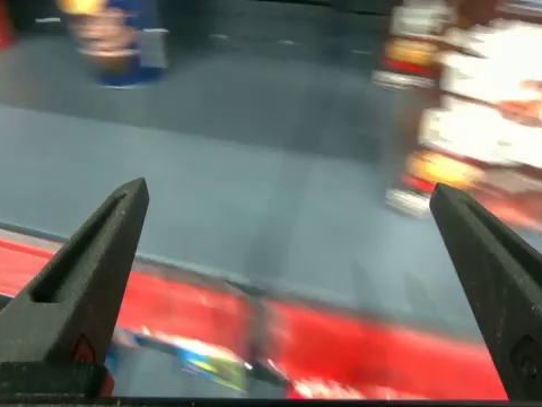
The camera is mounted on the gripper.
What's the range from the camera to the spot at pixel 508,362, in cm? 8.5 centimeters
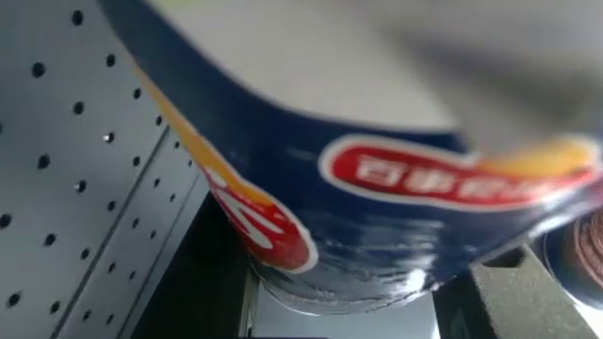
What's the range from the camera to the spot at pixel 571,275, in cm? 22.0 centimeters
